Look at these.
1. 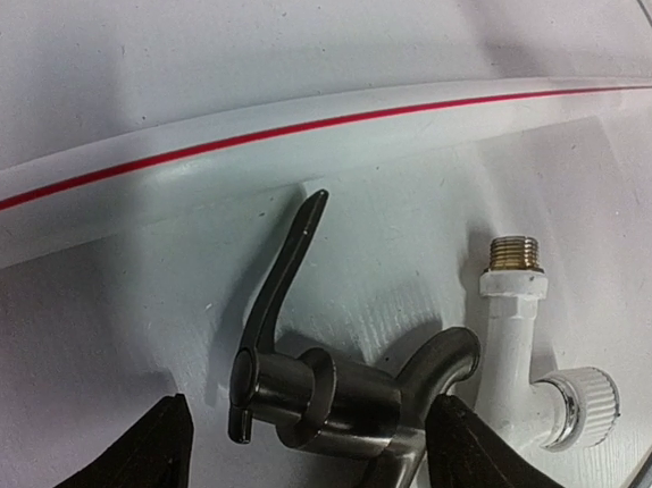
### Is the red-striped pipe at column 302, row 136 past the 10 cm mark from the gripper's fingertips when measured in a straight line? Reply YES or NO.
NO.

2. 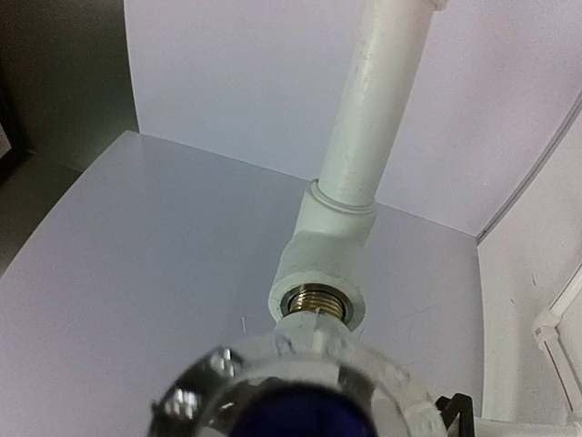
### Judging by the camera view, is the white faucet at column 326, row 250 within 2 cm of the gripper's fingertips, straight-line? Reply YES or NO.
NO.

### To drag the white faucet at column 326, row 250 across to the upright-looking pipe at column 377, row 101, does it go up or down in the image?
up

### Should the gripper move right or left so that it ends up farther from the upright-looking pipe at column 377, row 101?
left

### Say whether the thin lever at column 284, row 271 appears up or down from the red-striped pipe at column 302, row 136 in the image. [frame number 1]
down

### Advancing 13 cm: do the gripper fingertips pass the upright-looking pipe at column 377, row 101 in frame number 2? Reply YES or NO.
YES.

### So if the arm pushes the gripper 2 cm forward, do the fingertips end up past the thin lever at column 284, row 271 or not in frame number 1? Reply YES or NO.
NO.

